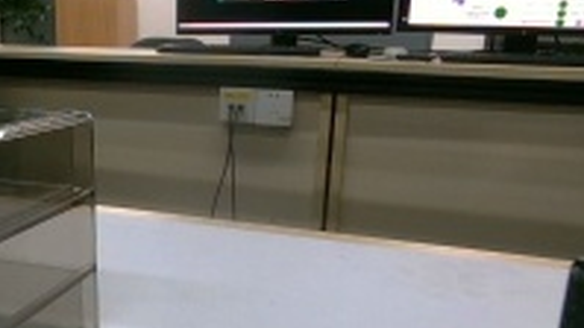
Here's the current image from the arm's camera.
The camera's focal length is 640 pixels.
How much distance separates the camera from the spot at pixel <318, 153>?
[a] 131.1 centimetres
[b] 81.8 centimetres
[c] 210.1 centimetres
a

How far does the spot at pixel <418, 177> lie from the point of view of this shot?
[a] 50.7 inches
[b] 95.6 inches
a

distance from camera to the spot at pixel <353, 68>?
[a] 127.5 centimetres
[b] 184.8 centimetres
a

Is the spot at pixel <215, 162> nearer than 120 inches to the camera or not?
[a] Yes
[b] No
a

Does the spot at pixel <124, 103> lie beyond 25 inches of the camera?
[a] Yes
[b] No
a

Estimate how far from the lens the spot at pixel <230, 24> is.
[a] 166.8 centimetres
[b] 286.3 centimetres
a

